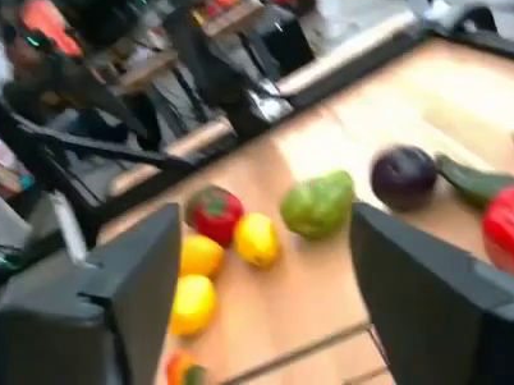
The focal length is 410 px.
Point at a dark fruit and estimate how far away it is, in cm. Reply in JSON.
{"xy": [403, 168], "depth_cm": 42.3}
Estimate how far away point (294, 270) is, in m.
0.458
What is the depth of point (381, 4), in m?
3.454
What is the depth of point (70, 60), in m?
0.327
